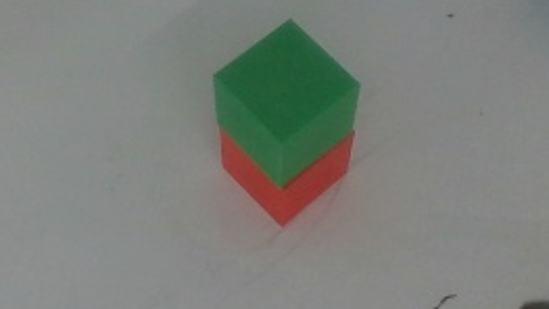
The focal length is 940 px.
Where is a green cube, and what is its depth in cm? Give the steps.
Position in the image: (284, 90)
Edges: (242, 54), (329, 147)
Size in pixels = √((329 - 242)² + (147 - 54)²) = 127 px
Physical size ≈ 6.1 cm
Depth = focal length × physical size / size in pixels = 940 × 6.1 / 127 = 45.1 cm
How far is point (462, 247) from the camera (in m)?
0.501
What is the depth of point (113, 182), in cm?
53.8
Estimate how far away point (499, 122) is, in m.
0.531
